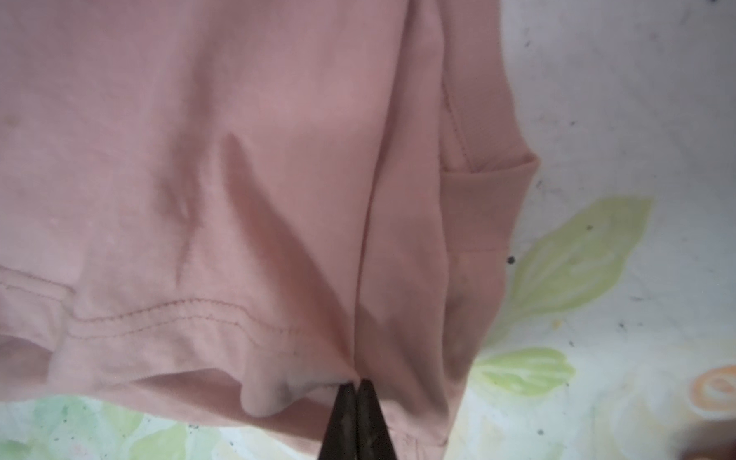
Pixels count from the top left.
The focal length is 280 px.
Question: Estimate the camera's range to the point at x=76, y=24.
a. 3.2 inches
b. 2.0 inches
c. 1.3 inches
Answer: a

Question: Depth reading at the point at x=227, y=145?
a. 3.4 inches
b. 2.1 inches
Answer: a

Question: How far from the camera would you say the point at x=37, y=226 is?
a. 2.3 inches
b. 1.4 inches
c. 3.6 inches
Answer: c

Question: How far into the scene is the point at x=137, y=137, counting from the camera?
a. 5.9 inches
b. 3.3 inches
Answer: b

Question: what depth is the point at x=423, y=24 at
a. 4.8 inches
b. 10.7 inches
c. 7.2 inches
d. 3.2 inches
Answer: d

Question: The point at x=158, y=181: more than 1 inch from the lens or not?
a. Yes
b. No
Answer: a

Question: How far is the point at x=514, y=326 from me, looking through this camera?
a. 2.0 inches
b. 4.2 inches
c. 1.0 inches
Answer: b

